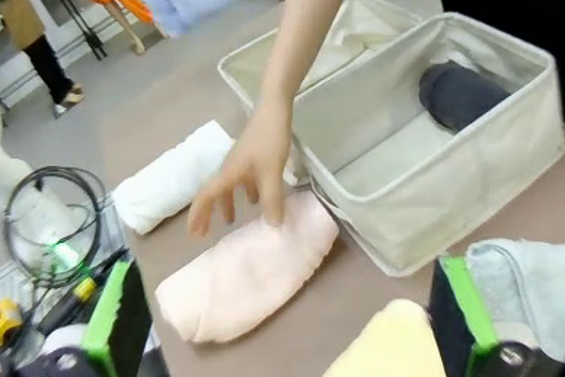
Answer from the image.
Edge to edge, the pink towel located at x=232, y=286 spans 0.104 m.
The length of the pink towel located at x=232, y=286 is about 0.223 m.
Of the white towel located at x=165, y=187 and the dark grey towel located at x=456, y=92, the one nearer the lens is the dark grey towel.
Straight-line distance, the dark grey towel located at x=456, y=92 to the white towel located at x=165, y=187: 0.447 m.
The pink towel located at x=232, y=286 lies at roughly 0.581 m from the camera.
